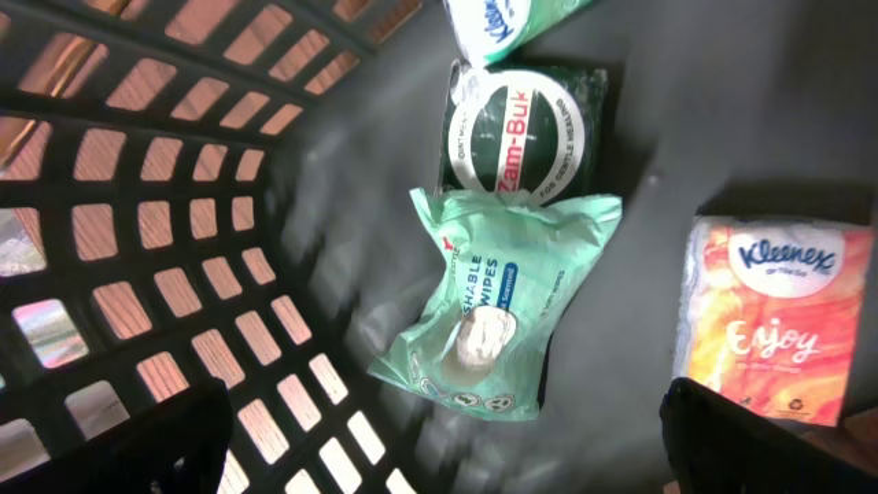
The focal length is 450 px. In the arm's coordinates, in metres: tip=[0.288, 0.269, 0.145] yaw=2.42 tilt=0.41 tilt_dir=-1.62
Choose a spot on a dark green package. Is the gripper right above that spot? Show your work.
Dark green package: at (523, 110)
Spot straight below the gripper: (490, 314)
Error right in the image ≈ 0.006 m
Error up in the image ≈ 0.078 m
Image right, in the arm's axes = (cos(yaw), sin(yaw)) = (cos(2.42), sin(2.42)) = (-0.751, 0.661)
Image up, in the arm's axes = (-sin(yaw), cos(yaw)) = (-0.661, -0.751)
Move = error right × image right + error up × image up = 0.006 × (-0.751, 0.661) + 0.078 × (-0.661, -0.751) = (-0.056, -0.055) m
Goal = tip + move = (0.288, 0.269) + (-0.056, -0.055) = (0.232, 0.214) m
Distance to move = √((-0.056)² + (-0.055)²) = 0.078 m
Lined up (within 0.02 m)? 0.078 ≥ 0.02, so no
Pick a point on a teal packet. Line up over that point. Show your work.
Teal packet: at (519, 249)
Spot straight below the gripper: (490, 314)
Error right in the image ≈ 0.009 m
Error up in the image ≈ 0.026 m
Image right, in the arm's axes = (cos(yaw), sin(yaw)) = (cos(2.42), sin(2.42)) = (-0.751, 0.661)
Image up, in the arm's axes = (-sin(yaw), cos(yaw)) = (-0.661, -0.751)
Move = error right × image right + error up × image up = 0.009 × (-0.751, 0.661) + 0.026 × (-0.661, -0.751) = (-0.024, -0.014) m
Goal = tip + move = (0.288, 0.269) + (-0.024, -0.014) = (0.264, 0.255) m
Distance to move = √((-0.024)² + (-0.014)²) = 0.028 m
Lined up before the move (within 0.02 m)? 0.028 ≥ 0.02, so no
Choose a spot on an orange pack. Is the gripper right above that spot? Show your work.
Orange pack: at (775, 272)
Spot straight below the gripper: (490, 314)
Error right in the image ≈ 0.098 m
Error up in the image ≈ 0.019 m
Image right, in the arm's axes = (cos(yaw), sin(yaw)) = (cos(2.42), sin(2.42)) = (-0.751, 0.661)
Image up, in the arm's axes = (-sin(yaw), cos(yaw)) = (-0.661, -0.751)
Move = error right × image right + error up × image up = 0.098 × (-0.751, 0.661) + 0.019 × (-0.661, -0.751) = (-0.086, 0.051) m
Goal = tip + move = (0.288, 0.269) + (-0.086, 0.051) = (0.202, 0.320) m
Distance to move = √((-0.086)² + 0.051²) = 0.100 m
Lined up (within 0.02 m)? 0.100 ≥ 0.02, so no
